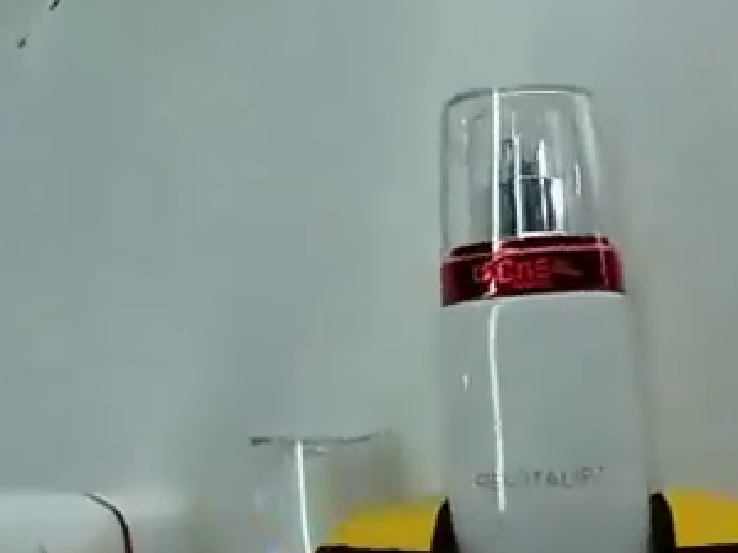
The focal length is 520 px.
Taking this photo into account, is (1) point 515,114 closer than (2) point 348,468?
Yes

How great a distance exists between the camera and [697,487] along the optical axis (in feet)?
0.340

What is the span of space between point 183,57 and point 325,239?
11.7 cm

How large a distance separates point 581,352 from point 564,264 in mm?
17

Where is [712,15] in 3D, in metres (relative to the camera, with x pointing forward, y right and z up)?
(0.131, 0.109, 0.091)

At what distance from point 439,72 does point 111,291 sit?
0.140m

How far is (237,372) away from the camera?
153 millimetres

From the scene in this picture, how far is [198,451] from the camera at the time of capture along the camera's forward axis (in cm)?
15.2

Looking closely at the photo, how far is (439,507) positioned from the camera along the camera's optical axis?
99mm

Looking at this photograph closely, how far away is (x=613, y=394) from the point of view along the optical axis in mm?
87

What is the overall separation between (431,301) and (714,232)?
80 millimetres

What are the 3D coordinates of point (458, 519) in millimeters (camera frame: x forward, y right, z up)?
(93, 15, -48)

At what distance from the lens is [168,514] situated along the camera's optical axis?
0.151 meters

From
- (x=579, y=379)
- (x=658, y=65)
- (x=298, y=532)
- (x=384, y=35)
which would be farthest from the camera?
(x=384, y=35)

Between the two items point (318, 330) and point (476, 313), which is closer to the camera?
point (476, 313)

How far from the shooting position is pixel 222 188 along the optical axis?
17.2 centimetres

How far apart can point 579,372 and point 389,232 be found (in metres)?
0.073

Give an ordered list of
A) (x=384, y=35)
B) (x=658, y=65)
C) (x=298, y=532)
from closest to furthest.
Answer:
1. (x=298, y=532)
2. (x=658, y=65)
3. (x=384, y=35)

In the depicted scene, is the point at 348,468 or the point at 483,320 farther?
the point at 348,468

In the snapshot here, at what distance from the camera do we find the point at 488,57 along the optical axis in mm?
152

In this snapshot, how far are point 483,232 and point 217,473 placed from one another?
0.360ft

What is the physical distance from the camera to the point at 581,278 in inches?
3.60

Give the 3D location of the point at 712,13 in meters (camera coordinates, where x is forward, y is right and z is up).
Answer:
(0.131, 0.109, 0.092)
